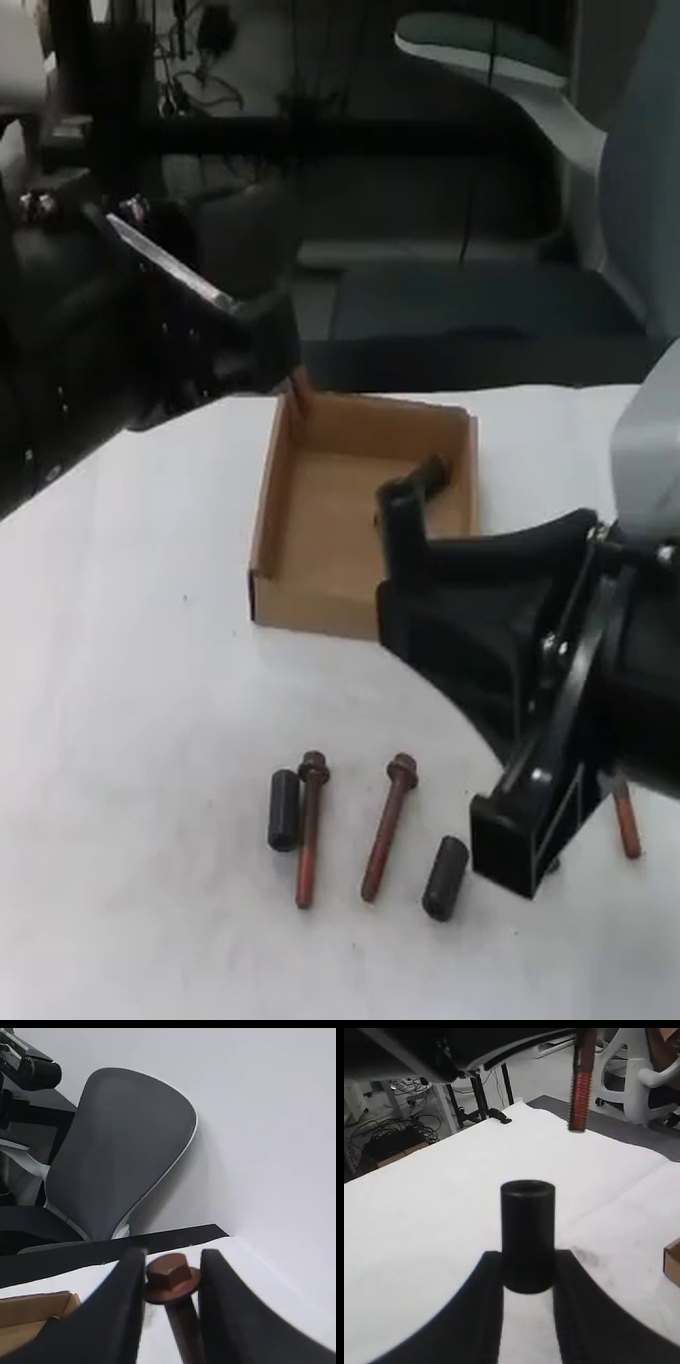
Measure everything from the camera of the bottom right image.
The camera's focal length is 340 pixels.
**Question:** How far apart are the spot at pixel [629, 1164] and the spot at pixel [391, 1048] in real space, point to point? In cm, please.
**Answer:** 48.4 cm.

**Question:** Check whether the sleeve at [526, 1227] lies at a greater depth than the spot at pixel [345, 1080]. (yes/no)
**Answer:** No.

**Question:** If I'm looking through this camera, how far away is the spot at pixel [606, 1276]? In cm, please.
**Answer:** 40.0 cm.

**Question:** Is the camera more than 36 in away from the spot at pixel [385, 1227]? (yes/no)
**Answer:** No.

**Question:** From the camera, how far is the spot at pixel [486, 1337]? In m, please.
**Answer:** 0.079 m.

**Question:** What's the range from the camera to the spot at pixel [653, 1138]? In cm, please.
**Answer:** 61.2 cm.

